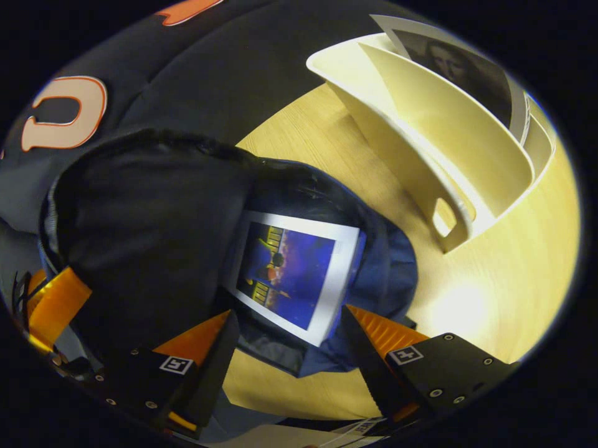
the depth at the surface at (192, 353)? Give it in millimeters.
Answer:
71 mm
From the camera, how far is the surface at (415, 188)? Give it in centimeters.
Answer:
18.7 cm
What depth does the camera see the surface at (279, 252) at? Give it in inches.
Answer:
9.8 in
